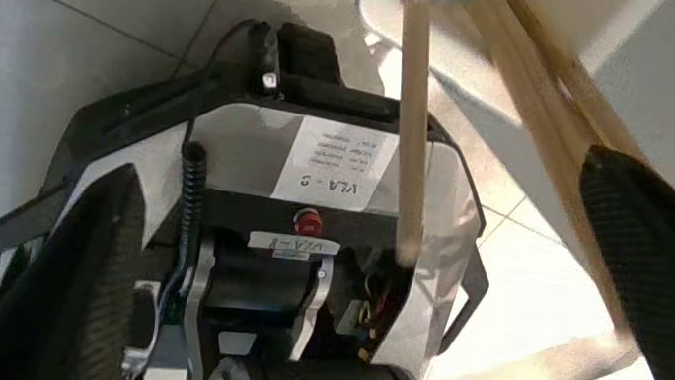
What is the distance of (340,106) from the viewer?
602 mm

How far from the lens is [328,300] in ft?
2.703

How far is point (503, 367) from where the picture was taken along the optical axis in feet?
4.307

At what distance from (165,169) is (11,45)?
30.7cm

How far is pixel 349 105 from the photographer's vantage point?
60.8 centimetres

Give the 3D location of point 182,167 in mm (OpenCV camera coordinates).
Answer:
(-142, -20, 576)

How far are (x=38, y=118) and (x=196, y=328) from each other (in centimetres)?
32.9

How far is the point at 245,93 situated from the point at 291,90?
48 mm

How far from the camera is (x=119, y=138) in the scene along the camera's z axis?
22.48 inches

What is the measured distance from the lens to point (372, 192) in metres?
0.650

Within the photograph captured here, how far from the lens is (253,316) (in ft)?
2.575

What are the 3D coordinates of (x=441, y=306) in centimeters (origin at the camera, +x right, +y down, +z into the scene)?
(12.7, 14.5, 79.3)

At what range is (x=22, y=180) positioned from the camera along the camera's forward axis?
0.831 metres

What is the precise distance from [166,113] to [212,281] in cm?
24.7

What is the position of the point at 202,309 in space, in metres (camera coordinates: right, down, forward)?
(-0.163, 0.143, 0.758)

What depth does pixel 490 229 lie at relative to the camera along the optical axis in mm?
1107
